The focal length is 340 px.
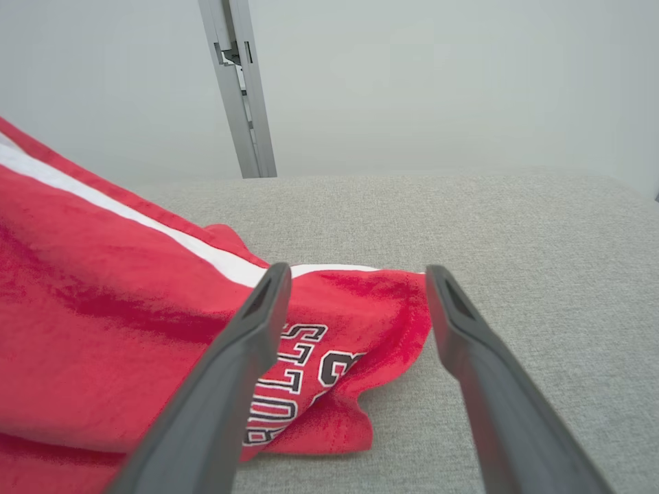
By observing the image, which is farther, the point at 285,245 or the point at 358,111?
the point at 358,111

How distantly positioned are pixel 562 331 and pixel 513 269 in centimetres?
6.0

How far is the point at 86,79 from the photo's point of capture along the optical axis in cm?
63.8

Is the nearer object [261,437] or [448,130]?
[261,437]

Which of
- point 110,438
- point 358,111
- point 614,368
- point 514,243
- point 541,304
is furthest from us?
point 358,111

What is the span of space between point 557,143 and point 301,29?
22.95 inches

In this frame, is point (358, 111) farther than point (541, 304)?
Yes

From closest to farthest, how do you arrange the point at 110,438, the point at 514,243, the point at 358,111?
the point at 110,438
the point at 514,243
the point at 358,111

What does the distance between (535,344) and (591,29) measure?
0.707 metres

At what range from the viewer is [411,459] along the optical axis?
6.16 inches

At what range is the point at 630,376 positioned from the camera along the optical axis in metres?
0.178

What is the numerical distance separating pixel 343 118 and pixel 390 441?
2.058 ft

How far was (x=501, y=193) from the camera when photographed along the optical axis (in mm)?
359

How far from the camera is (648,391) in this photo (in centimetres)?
16.9

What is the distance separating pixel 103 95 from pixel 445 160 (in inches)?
27.48

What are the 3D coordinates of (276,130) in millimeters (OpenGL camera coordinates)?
(-108, 237, -696)

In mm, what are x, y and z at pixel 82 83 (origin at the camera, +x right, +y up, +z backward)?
(-467, 309, -642)

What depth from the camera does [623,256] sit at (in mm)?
262

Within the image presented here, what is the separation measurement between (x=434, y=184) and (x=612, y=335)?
23.4 centimetres

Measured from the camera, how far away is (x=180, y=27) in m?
0.593

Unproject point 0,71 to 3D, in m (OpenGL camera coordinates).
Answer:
(-0.617, 0.329, -0.625)

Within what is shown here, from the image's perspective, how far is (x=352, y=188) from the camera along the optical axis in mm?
388

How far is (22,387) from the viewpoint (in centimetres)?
14.7
